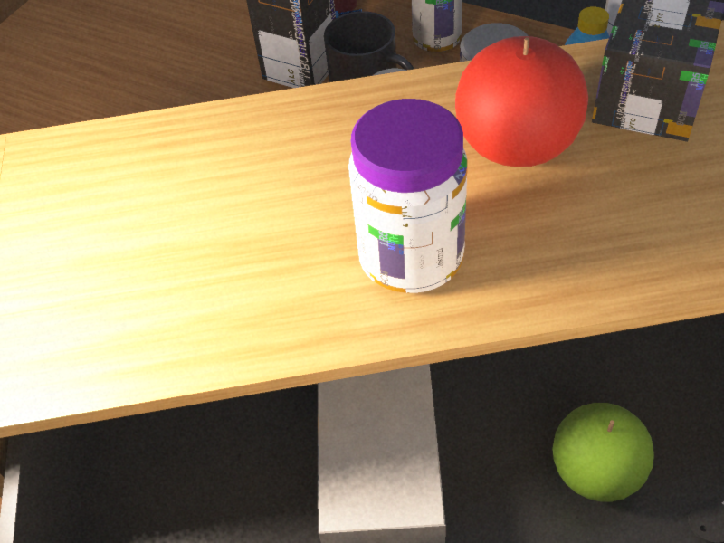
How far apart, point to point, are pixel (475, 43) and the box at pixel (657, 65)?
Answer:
54.0 centimetres.
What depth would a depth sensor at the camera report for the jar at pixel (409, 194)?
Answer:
42.1 centimetres.
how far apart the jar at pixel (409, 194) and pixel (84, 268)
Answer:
21.1 centimetres.
